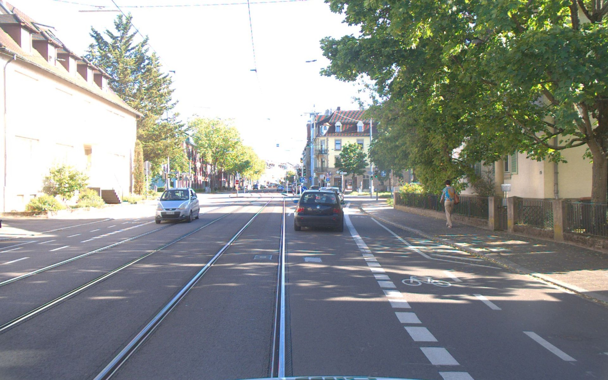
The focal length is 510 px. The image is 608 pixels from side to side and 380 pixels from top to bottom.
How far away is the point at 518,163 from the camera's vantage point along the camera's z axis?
798 inches

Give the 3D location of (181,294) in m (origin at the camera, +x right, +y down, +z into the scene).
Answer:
(-1.87, 1.49, 7.46)

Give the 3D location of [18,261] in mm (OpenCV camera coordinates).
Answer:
(-6298, 1538, 11088)

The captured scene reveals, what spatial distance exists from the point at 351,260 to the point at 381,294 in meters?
3.46

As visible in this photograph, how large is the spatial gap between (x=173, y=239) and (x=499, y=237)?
31.1 ft

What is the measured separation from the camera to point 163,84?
49.3 m

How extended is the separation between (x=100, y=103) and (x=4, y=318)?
111 ft

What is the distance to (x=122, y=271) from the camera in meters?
9.45

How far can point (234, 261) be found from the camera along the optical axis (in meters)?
10.5

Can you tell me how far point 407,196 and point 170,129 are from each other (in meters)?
27.8

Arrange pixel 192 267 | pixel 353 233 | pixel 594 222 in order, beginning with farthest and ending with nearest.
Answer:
1. pixel 353 233
2. pixel 594 222
3. pixel 192 267

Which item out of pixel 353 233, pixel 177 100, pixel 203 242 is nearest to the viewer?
pixel 203 242

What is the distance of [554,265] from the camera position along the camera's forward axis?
1023 centimetres

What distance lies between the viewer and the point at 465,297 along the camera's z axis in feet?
24.3

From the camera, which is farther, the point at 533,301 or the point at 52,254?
the point at 52,254

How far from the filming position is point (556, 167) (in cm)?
1799

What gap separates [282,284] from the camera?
822cm

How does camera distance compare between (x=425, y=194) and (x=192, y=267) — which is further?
(x=425, y=194)

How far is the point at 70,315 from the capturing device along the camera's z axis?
20.8ft

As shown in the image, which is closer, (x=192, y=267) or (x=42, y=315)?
(x=42, y=315)

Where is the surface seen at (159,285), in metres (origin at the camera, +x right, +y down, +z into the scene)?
(-2.37, 1.48, 8.09)

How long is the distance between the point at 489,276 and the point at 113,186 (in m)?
31.7

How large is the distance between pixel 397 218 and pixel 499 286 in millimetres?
15879
